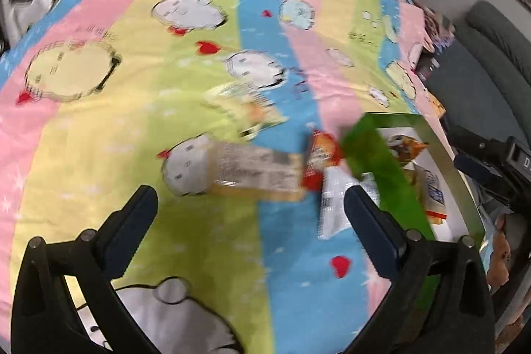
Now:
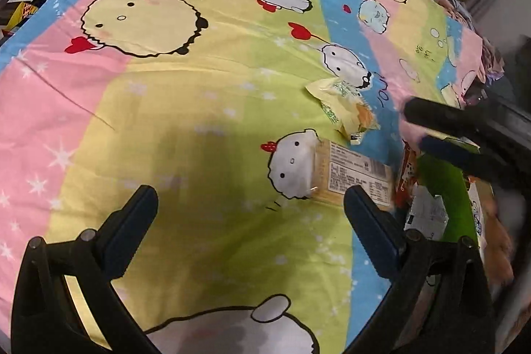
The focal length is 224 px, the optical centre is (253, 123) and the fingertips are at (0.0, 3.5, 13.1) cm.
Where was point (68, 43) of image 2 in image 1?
[17, 98]
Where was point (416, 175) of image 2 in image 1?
[334, 157]
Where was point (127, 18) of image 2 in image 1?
[57, 69]
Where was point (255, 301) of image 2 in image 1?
[154, 281]
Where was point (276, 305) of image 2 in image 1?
[176, 287]
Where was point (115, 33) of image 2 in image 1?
[49, 83]
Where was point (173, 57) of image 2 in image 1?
[92, 95]
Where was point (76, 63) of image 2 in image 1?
[23, 113]
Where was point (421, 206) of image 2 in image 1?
[334, 186]
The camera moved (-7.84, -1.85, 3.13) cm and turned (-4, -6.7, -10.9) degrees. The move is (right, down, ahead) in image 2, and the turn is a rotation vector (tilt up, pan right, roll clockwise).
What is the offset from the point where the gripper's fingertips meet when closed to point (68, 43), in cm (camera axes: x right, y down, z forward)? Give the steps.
In image 1: (17, 98)
Lens distortion: too large to triangulate
Depth by eye ~ 15.2 cm
Right of the camera ~ -18.1 cm
Down from the camera ~ -7.9 cm
From the fingertips = (right, down, depth) - fingertips = (-18.1, -7.9, 15.2) - (0.0, 3.5, 13.1) = (-18.1, -11.4, 2.1) cm
Between the fingers? no
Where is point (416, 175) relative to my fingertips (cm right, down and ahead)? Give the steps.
In image 1: (334, 157)
Lens distortion: too large to triangulate
Depth by eye ~ 20.9 cm
Right of the camera ~ 19.5 cm
Down from the camera ~ 6.1 cm
From the fingertips = (right, down, depth) - fingertips = (19.5, 6.1, 20.9) - (0.0, 3.5, 13.1) = (19.5, 2.6, 7.8) cm
Between the fingers? no
